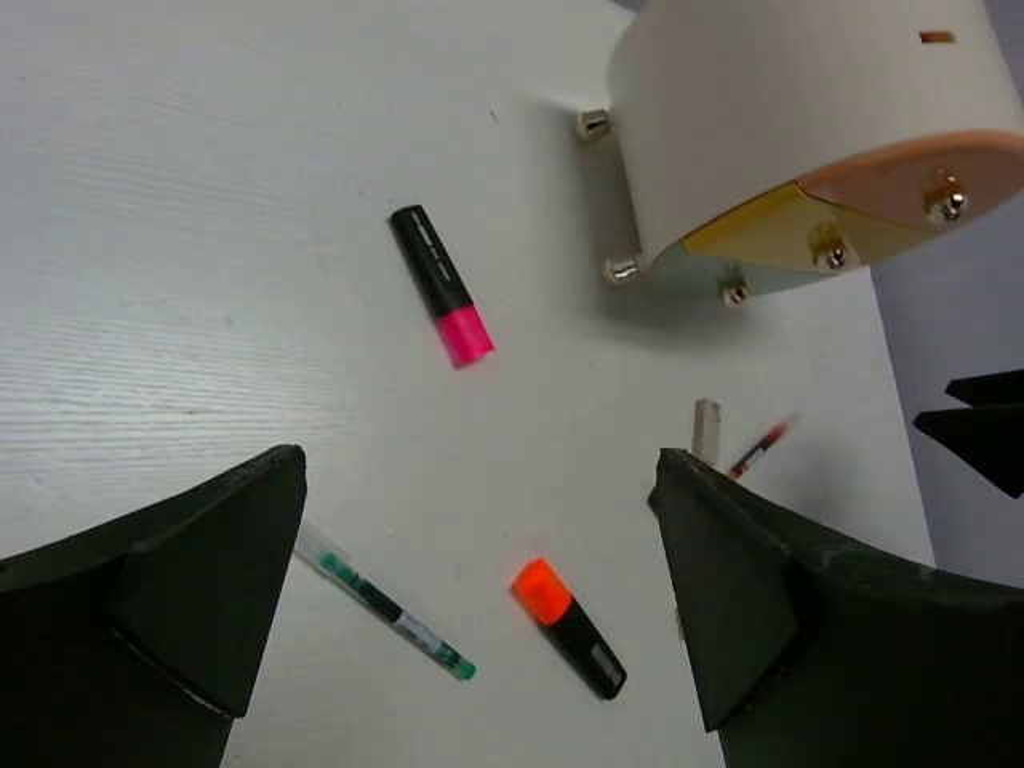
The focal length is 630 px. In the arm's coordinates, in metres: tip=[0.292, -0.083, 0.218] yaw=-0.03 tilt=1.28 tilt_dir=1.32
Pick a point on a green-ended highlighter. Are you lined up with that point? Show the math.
Green-ended highlighter: at (314, 548)
Where the gripper would land, going straight down: (246, 529)
Error right in the image ~ 0.033 m
Error up in the image ~ -0.008 m
Image right, in the arm's axes = (cos(yaw), sin(yaw)) = (cos(-0.03), sin(-0.03)) = (1.000, -0.030)
Image up, in the arm's axes = (-sin(yaw), cos(yaw)) = (0.030, 1.000)
Move = error right * image right + error up * image up = 0.033 * (1.000, -0.030) + (-0.008) * (0.030, 1.000) = (0.033, -0.009) m
Target = tip + move = (0.292, -0.083) + (0.033, -0.009) = (0.325, -0.092) m
Length of the move = sqrt(0.033**2 + (-0.009)**2) = 0.034 m
Lined up (within 0.02 m)? 0.034 >= 0.02, so no
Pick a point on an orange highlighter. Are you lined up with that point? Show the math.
Orange highlighter: at (538, 588)
Where the gripper would land, going straight down: (246, 529)
Error right in the image ~ 0.172 m
Error up in the image ~ -0.025 m
Image right, in the arm's axes = (cos(yaw), sin(yaw)) = (cos(-0.03), sin(-0.03)) = (1.000, -0.030)
Image up, in the arm's axes = (-sin(yaw), cos(yaw)) = (0.030, 1.000)
Move = error right * image right + error up * image up = 0.172 * (1.000, -0.030) + (-0.025) * (0.030, 1.000) = (0.171, -0.030) m
Target = tip + move = (0.292, -0.083) + (0.171, -0.030) = (0.463, -0.113) m
Length of the move = sqrt(0.171**2 + (-0.030)**2) = 0.174 m
Lined up (within 0.02 m)? 0.174 >= 0.02, so no
